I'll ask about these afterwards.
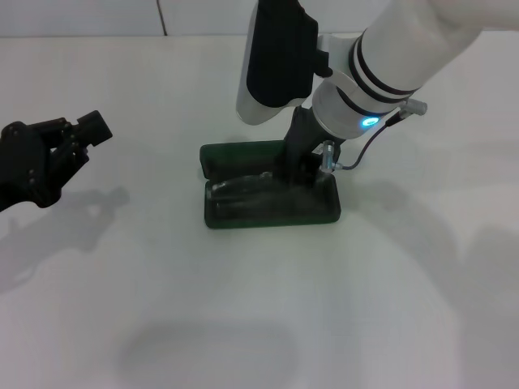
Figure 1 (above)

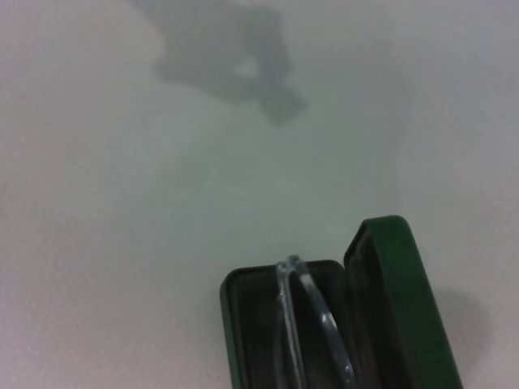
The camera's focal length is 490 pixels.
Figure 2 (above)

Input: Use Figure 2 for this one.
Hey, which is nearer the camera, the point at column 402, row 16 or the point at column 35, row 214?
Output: the point at column 35, row 214
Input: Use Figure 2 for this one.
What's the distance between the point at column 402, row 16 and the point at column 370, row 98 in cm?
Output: About 8.3 centimeters, straight-line.
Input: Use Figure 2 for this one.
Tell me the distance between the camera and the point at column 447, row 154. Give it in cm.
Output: Somewhere near 31.1 centimeters.
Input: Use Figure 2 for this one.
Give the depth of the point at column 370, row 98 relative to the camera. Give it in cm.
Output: Approximately 31.5 centimeters.
